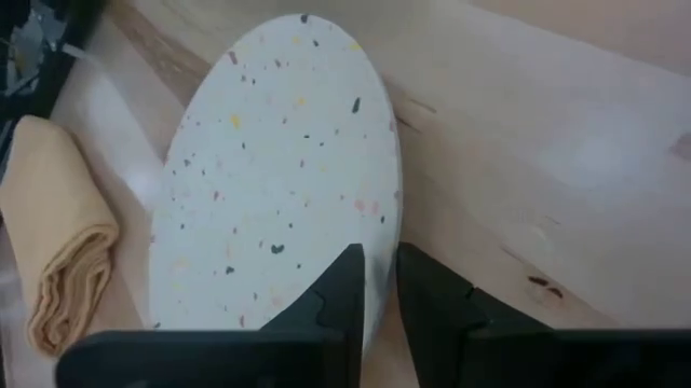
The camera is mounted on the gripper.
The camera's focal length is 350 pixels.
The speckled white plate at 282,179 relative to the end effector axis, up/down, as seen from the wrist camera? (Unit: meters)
0.004 up

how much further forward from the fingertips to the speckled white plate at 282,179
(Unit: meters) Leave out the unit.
0.064

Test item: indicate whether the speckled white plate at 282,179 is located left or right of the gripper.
left

